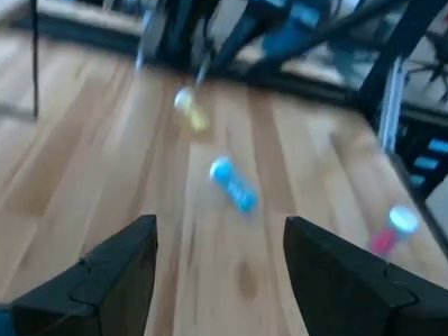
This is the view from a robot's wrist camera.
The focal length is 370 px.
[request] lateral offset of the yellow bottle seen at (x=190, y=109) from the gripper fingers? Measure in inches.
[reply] Left by 0.7 in
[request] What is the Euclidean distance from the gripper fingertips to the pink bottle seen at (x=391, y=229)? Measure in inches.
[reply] Roughly 12.8 in
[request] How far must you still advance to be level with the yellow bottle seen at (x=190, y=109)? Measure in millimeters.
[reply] Roughly 419 mm
